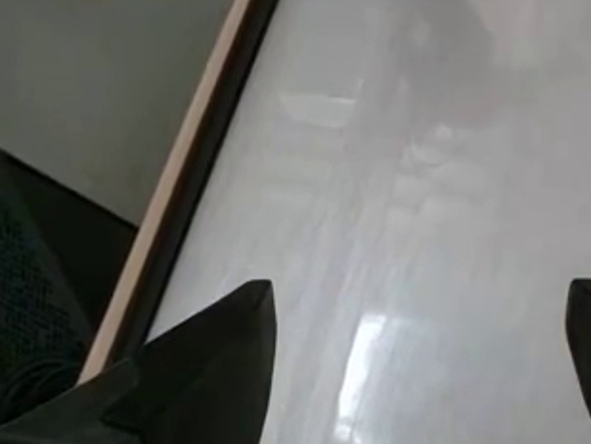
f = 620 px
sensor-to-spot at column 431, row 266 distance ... 0.503 m.
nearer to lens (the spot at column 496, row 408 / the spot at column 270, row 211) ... The spot at column 496, row 408.
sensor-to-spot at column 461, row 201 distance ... 0.512 m.
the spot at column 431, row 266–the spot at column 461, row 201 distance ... 0.062 m.
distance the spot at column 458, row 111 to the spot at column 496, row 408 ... 0.251 m.
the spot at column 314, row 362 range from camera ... 0.505 m.
